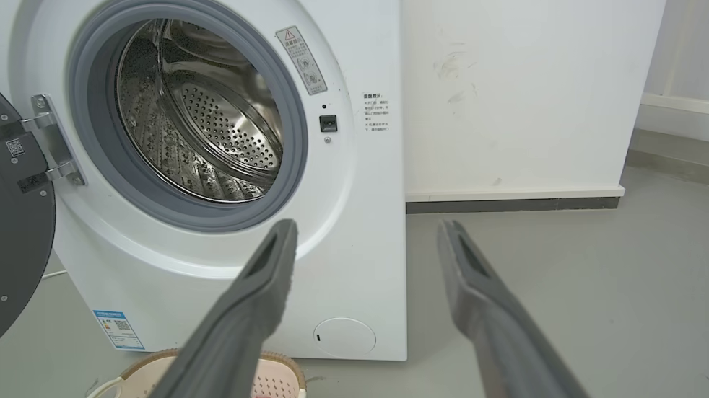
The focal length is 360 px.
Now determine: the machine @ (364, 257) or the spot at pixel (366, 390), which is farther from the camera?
The spot at pixel (366, 390)
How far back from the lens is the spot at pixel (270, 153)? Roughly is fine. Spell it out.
Ninety-two centimetres
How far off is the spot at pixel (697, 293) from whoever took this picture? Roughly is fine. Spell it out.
Seventy-seven centimetres
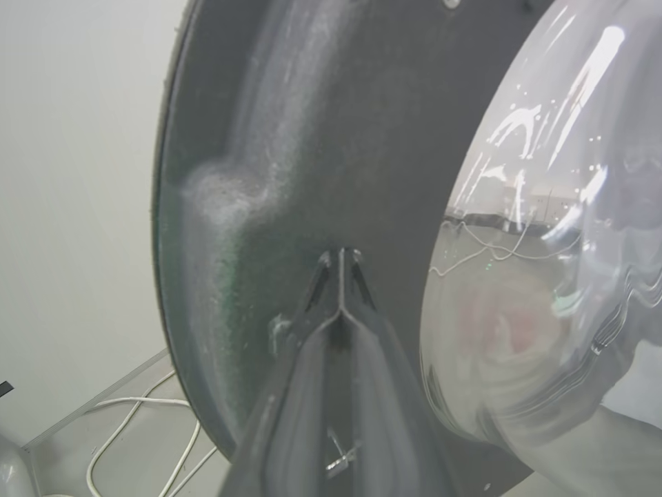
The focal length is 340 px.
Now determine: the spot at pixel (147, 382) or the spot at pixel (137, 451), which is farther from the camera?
The spot at pixel (147, 382)
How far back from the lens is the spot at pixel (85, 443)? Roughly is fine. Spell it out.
Seventy-six centimetres
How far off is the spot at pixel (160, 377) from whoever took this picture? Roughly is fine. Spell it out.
Ninety centimetres
